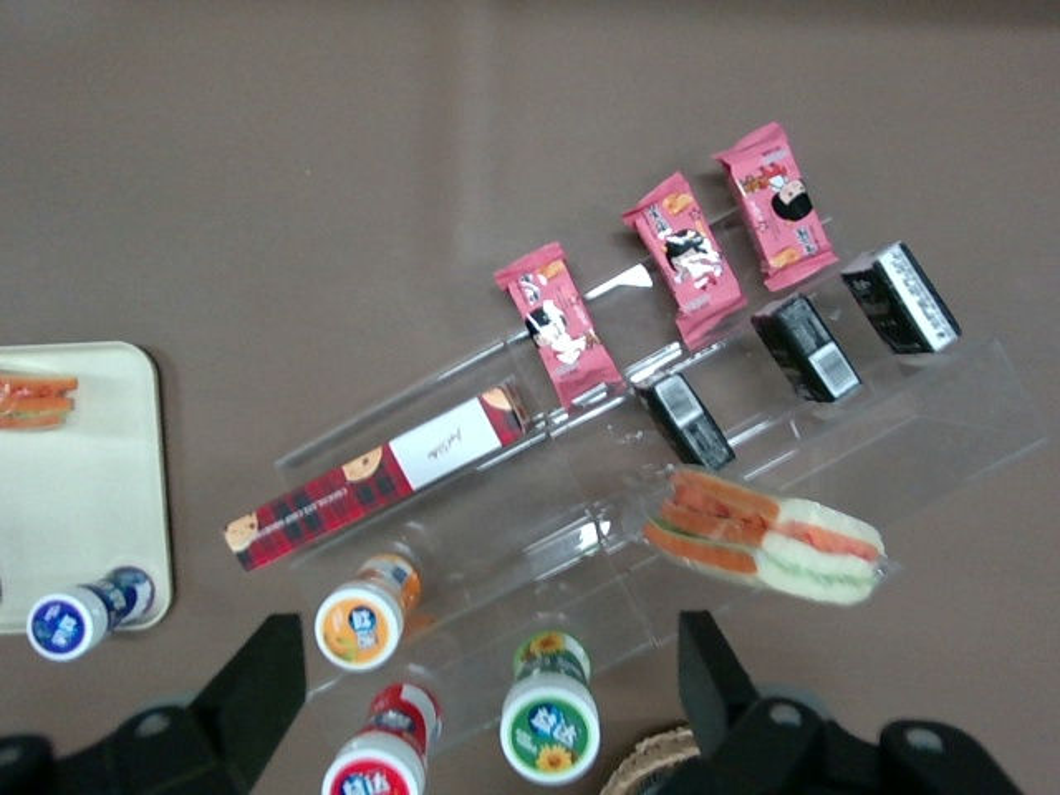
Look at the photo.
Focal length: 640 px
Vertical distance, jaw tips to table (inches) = 16
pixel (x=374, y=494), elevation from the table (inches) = 4
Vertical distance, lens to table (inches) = 22
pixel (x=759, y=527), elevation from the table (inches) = 10
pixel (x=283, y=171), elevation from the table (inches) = 0
